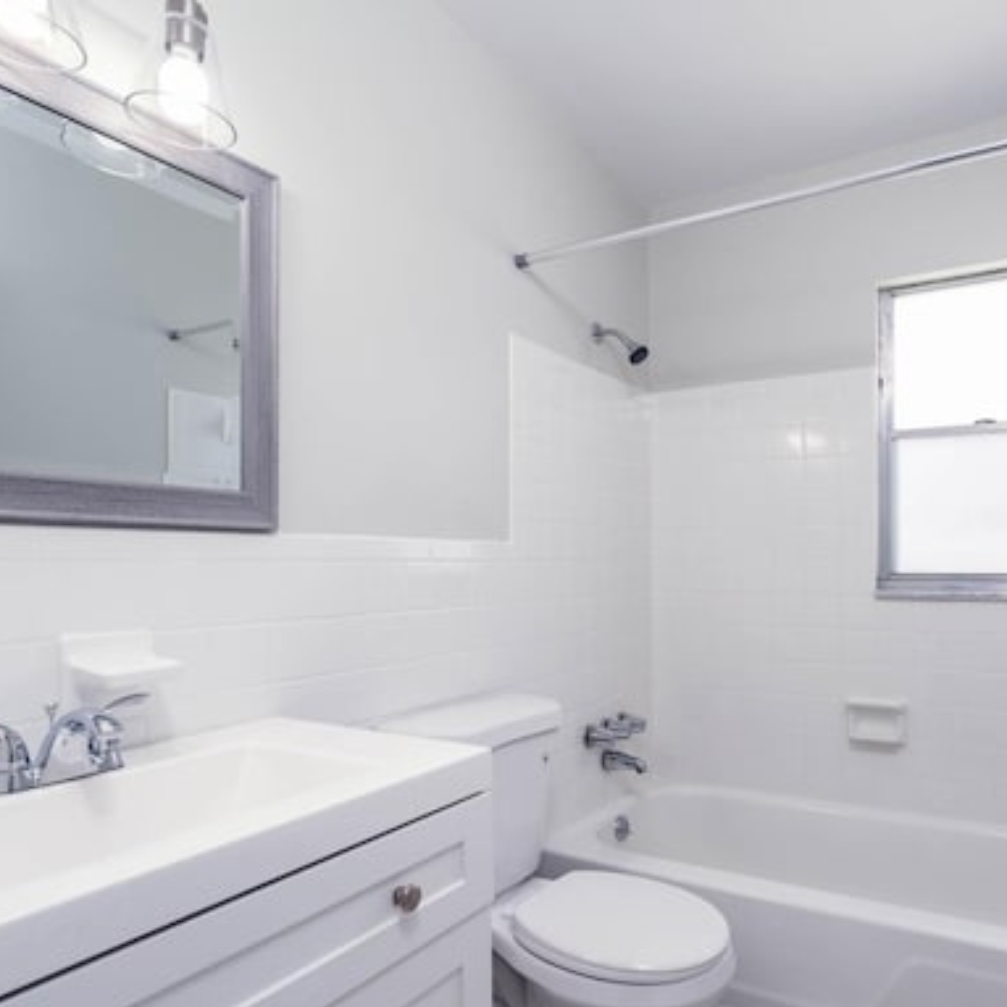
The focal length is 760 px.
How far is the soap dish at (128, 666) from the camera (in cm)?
120.3
